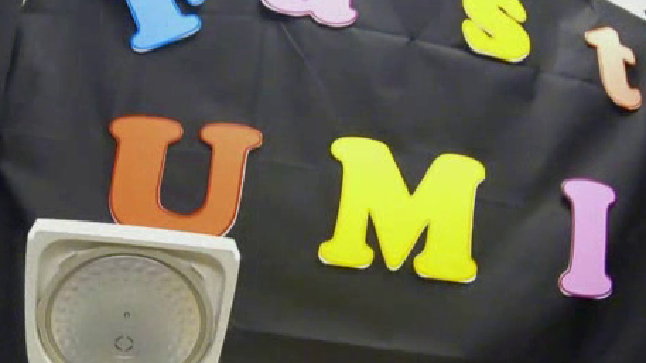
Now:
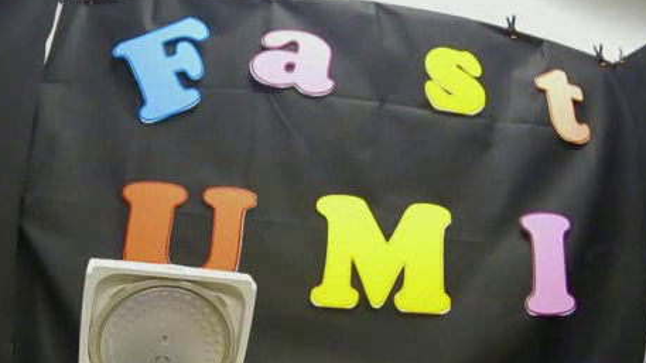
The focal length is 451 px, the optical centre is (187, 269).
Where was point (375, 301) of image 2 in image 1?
[392, 263]
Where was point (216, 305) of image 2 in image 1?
[190, 278]
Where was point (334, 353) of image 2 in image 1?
[340, 319]
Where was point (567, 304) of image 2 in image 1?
[603, 286]
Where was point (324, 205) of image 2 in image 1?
[340, 148]
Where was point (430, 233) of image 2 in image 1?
[460, 189]
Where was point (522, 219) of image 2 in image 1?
[564, 184]
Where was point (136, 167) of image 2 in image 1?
[126, 100]
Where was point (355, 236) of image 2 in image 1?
[374, 186]
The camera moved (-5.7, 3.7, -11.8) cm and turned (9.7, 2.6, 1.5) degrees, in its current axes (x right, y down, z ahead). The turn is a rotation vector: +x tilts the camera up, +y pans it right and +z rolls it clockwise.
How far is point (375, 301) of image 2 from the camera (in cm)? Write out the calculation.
Same point in image 1: (392, 263)
Lens distortion: too large to triangulate
Depth by eye ≈ 94.5 cm
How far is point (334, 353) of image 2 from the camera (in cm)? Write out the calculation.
Same point in image 1: (340, 319)
Lens distortion: too large to triangulate
Depth by eye ≈ 94.5 cm
